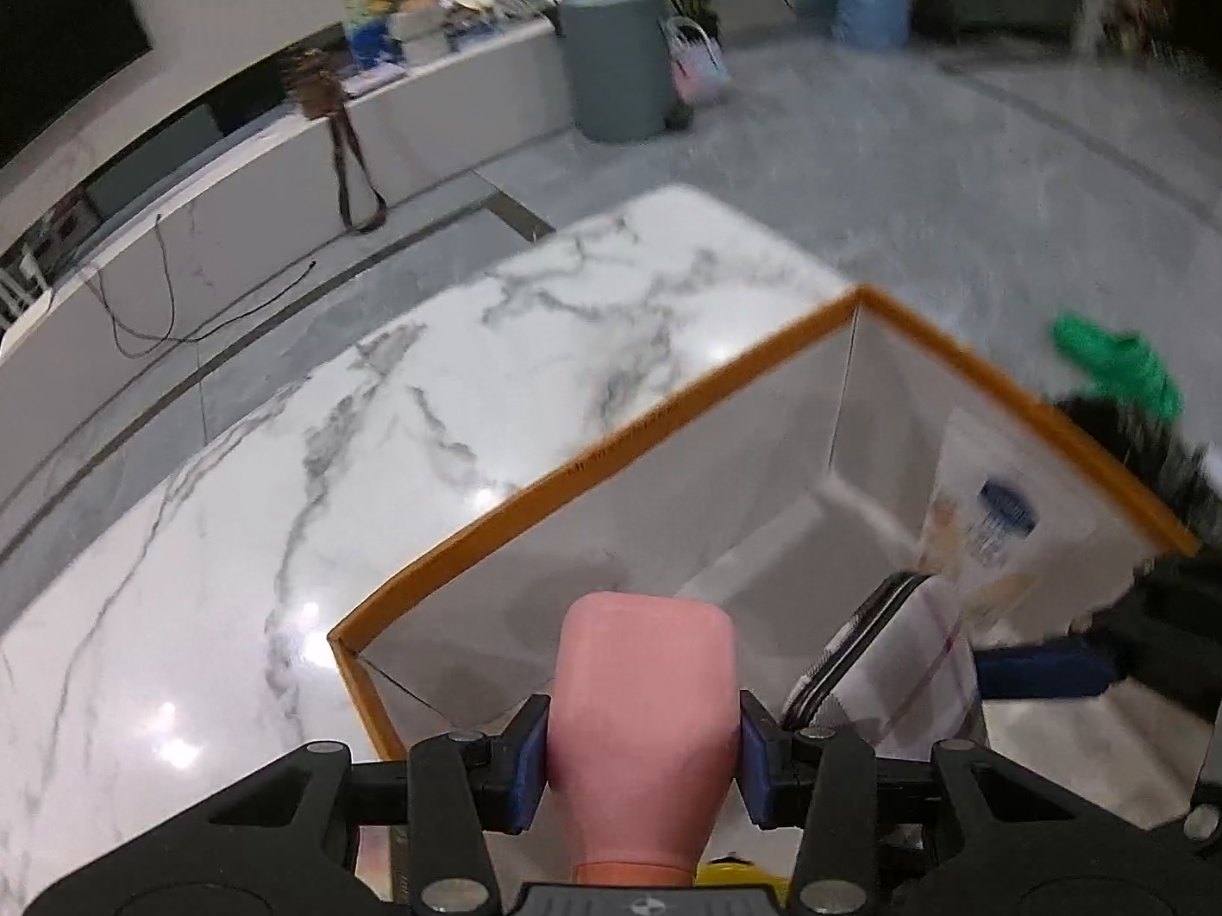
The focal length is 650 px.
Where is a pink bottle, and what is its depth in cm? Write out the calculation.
Location: (645, 689)
Edge pixels: (547, 735), (737, 746)
Span in pixels = √((737 − 547)² + (746 − 735)²) = 190 px
Actual span ≈ 3.7 cm
Distance from the camera = focal length × actual span / span in pixels = 650 × 3.7 / 190 = 12.7 cm
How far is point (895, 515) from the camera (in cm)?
27.8
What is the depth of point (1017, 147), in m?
1.210
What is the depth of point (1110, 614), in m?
0.136
